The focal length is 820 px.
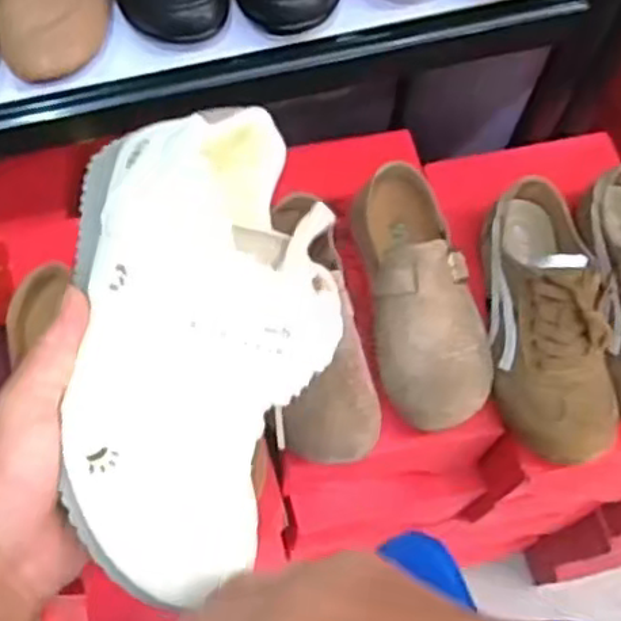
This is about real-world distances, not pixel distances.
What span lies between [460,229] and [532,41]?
0.552 ft

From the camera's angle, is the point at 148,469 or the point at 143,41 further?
the point at 143,41

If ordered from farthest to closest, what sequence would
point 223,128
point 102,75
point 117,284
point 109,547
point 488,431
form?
point 488,431, point 102,75, point 223,128, point 117,284, point 109,547

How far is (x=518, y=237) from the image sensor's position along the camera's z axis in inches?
29.16

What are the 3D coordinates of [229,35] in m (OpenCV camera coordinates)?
(-0.063, -0.212, 0.630)

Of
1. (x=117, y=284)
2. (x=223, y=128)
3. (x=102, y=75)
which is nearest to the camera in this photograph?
(x=117, y=284)

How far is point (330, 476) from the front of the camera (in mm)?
768

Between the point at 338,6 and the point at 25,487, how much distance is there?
45.8 cm

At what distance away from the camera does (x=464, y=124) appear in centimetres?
95.3

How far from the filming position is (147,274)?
362 mm

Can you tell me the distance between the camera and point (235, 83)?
64.4cm

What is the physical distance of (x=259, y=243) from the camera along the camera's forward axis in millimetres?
369

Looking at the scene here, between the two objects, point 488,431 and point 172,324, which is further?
point 488,431

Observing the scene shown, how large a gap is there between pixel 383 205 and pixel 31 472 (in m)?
0.470

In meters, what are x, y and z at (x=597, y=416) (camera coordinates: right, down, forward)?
(0.220, 0.082, 0.660)

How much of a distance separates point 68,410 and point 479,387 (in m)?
0.402

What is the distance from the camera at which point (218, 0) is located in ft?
1.992

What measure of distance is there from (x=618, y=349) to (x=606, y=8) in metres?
0.269

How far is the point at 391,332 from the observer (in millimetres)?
664

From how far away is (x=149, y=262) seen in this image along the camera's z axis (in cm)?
36.4

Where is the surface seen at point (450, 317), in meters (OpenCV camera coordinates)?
(0.112, 0.006, 0.680)

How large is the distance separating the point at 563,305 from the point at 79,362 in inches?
16.77

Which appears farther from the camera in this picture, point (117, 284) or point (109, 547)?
point (117, 284)
